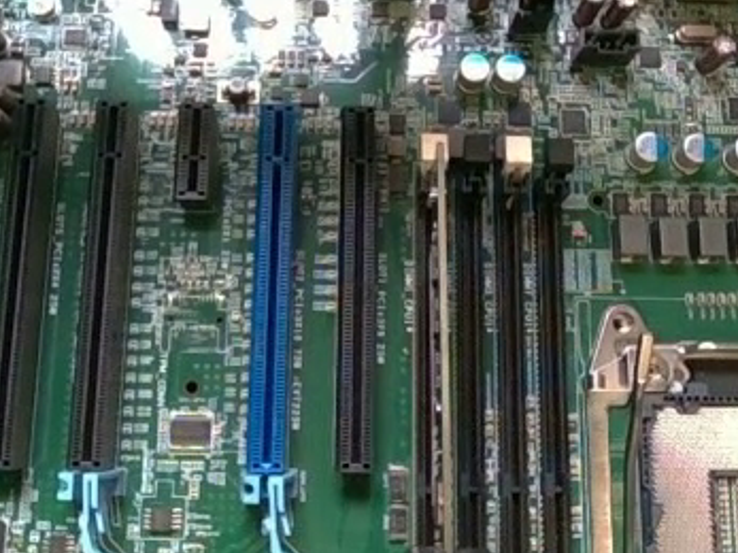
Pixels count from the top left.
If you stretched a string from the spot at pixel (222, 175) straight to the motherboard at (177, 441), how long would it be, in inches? Around 2.7 inches.
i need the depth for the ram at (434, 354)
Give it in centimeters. I'd say 20.8 centimeters.
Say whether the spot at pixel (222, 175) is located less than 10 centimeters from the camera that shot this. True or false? False
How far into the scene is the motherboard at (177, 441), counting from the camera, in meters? It's roughly 0.203 meters from the lens.
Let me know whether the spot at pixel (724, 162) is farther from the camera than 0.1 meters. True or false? True
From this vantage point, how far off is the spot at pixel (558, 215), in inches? Around 8.5 inches.
